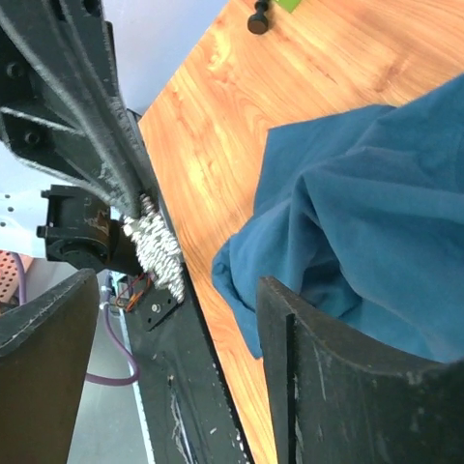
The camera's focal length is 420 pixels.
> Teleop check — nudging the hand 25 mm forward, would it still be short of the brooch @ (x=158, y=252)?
no
